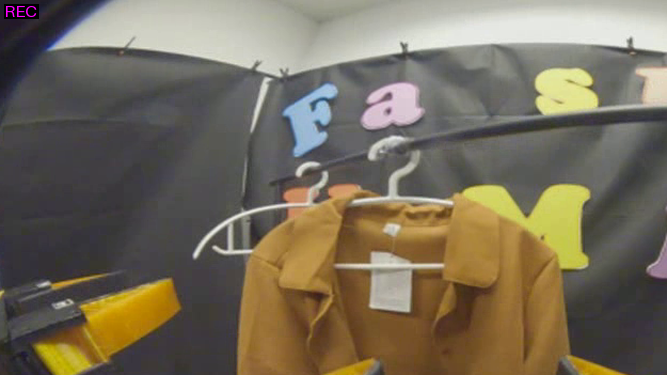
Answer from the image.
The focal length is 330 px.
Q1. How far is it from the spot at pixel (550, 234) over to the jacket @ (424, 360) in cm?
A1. 60.9cm.

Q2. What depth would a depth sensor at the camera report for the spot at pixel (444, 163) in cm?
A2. 95.8cm.

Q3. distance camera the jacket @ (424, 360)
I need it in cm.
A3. 40.0cm.

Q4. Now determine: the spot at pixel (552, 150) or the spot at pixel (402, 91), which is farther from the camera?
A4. The spot at pixel (402, 91).

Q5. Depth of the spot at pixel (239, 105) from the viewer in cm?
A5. 136.7cm.

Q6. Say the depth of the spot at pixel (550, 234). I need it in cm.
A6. 74.5cm.

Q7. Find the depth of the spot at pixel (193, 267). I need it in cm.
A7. 104.4cm.

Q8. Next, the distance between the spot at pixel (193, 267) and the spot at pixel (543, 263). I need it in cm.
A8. 108.2cm.

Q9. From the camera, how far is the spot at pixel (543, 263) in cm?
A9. 33.6cm.

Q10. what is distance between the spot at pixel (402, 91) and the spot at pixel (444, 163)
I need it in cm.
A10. 34.9cm.

